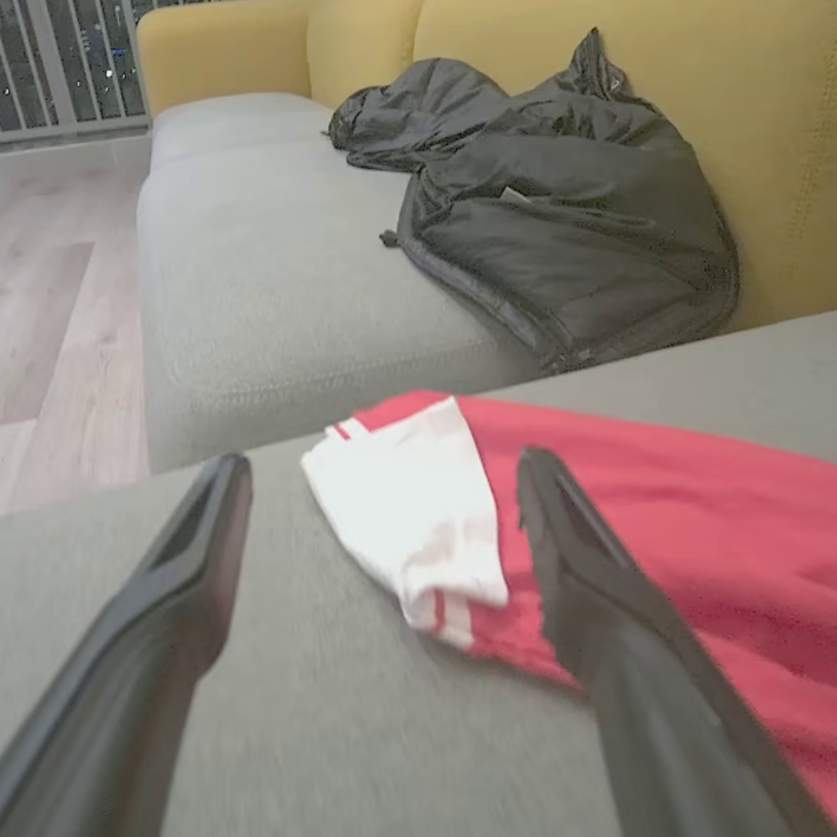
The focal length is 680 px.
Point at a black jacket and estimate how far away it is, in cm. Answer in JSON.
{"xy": [560, 222], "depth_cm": 61.6}
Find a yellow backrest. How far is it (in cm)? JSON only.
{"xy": [830, 21], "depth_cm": 57.4}
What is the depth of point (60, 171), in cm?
350.2
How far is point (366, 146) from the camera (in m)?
1.169
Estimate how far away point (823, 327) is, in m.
0.489
